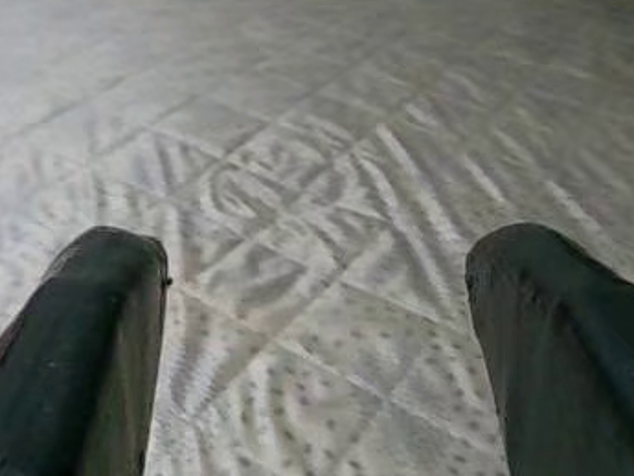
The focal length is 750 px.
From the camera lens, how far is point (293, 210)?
2.306ft

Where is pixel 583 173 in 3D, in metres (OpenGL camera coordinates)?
(0.282, 0.069, -0.812)

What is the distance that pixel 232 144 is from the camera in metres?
0.779

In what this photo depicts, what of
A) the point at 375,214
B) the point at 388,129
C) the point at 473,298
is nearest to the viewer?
the point at 473,298

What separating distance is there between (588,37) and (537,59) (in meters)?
0.141

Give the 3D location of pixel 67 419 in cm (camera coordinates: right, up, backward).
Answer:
(-2.1, -1.5, -6.1)

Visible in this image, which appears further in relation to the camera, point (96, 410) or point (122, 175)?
point (122, 175)

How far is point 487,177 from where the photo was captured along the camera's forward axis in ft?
2.567

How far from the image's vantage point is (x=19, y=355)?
0.066 meters

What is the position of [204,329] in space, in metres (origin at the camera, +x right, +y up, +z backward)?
(-0.087, -0.070, -0.573)

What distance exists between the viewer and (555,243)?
9.6 centimetres

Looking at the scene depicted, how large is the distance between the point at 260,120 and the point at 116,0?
37.6cm

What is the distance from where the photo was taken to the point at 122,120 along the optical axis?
791mm

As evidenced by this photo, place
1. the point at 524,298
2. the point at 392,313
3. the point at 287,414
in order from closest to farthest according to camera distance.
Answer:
the point at 524,298, the point at 287,414, the point at 392,313

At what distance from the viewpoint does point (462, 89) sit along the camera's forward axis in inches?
36.78

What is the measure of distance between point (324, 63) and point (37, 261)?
1.585 ft

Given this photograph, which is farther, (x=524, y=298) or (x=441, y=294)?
(x=441, y=294)

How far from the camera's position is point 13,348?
67mm

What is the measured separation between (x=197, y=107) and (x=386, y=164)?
0.224m

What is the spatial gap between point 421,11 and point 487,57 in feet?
0.534

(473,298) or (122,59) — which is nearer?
(473,298)

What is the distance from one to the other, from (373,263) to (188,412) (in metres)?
0.220

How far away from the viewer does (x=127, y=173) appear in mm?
718
